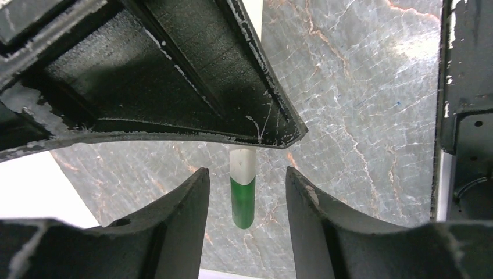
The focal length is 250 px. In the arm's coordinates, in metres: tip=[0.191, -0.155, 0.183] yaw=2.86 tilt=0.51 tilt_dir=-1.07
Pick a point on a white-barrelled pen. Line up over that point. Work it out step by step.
White-barrelled pen: at (242, 164)
Going straight down, the gripper lands at: (247, 171)
Error right in the image ~ 0.008 m
Error up in the image ~ 0.023 m
Image right, in the arm's axes = (cos(yaw), sin(yaw)) = (cos(2.86), sin(2.86)) = (-0.961, 0.278)
Image up, in the arm's axes = (-sin(yaw), cos(yaw)) = (-0.278, -0.961)
Move = error right * image right + error up * image up = 0.008 * (-0.961, 0.278) + 0.023 * (-0.278, -0.961) = (-0.014, -0.020) m
Target = tip + move = (0.191, -0.155) + (-0.014, -0.020) = (0.177, -0.175) m
Length of the move = sqrt((-0.014)**2 + (-0.020)**2) = 0.024 m
Lined up already (within 0.02 m)? 0.024 >= 0.02, so no
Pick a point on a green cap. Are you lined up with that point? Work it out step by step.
Green cap: at (242, 203)
Going straight down, the gripper lands at: (247, 171)
Error right in the image ~ 0.006 m
Error up in the image ~ -0.005 m
Image right, in the arm's axes = (cos(yaw), sin(yaw)) = (cos(2.86), sin(2.86)) = (-0.961, 0.278)
Image up, in the arm's axes = (-sin(yaw), cos(yaw)) = (-0.278, -0.961)
Move = error right * image right + error up * image up = 0.006 * (-0.961, 0.278) + (-0.005) * (-0.278, -0.961) = (-0.004, 0.006) m
Target = tip + move = (0.191, -0.155) + (-0.004, 0.006) = (0.187, -0.149) m
Length of the move = sqrt((-0.004)**2 + 0.006**2) = 0.007 m
Lined up (within 0.02 m)? 0.007 < 0.02, so yes
